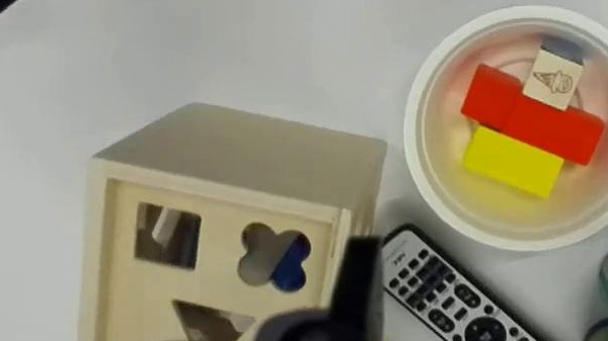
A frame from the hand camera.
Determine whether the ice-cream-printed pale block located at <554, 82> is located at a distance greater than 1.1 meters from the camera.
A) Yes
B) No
B)
